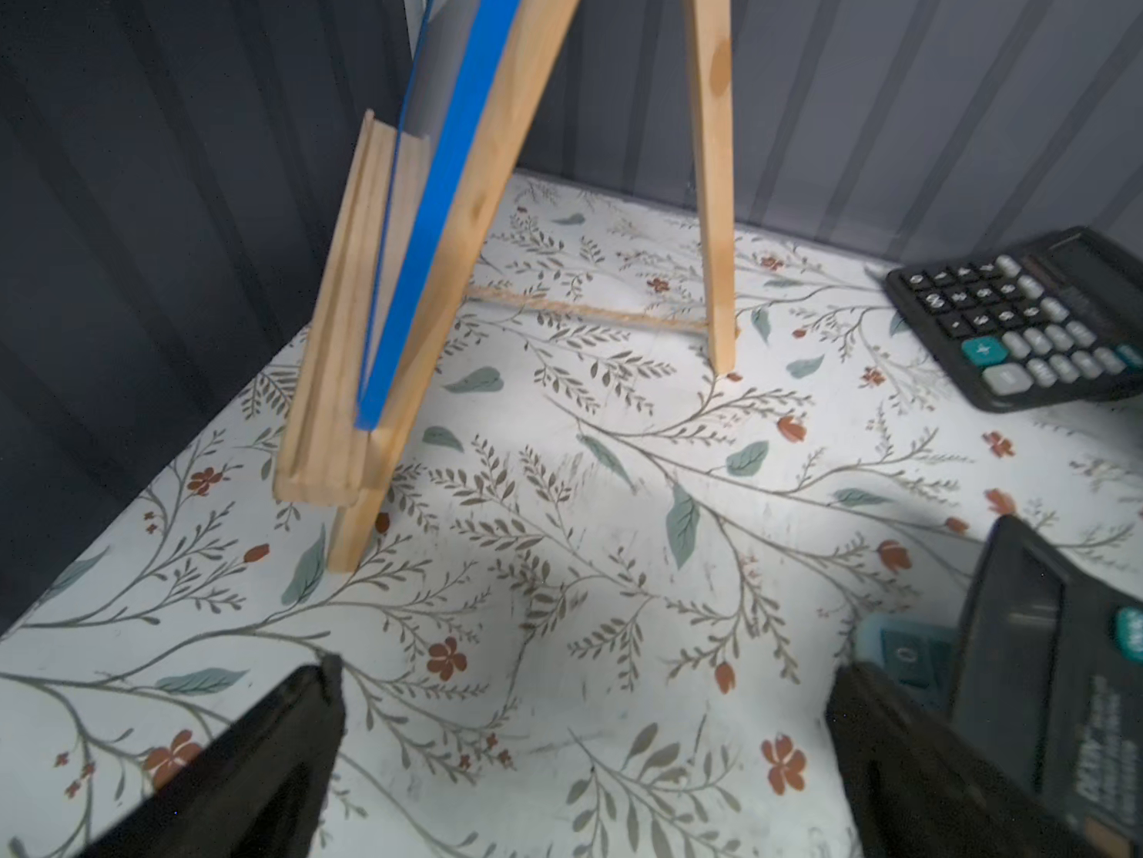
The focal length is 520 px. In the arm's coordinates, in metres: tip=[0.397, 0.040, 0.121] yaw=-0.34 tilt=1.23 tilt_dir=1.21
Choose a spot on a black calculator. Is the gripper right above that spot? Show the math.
Black calculator: pixel (1054, 323)
Spot straight below the gripper: (558, 796)
Error right in the image ≈ 0.300 m
Error up in the image ≈ 0.222 m
Image right, in the arm's axes = (cos(yaw), sin(yaw)) = (cos(-0.34), sin(-0.34)) = (0.943, -0.333)
Image up, in the arm's axes = (-sin(yaw), cos(yaw)) = (0.333, 0.943)
Move = error right × image right + error up × image up = 0.300 × (0.943, -0.333) + 0.222 × (0.333, 0.943) = (0.357, 0.109) m
Goal = tip + move = (0.397, 0.040) + (0.357, 0.109) = (0.754, 0.149) m
Length of the move = √(0.357² + 0.109²) = 0.373 m
Lined up (within 0.02 m)? 0.373 ≥ 0.02, so no
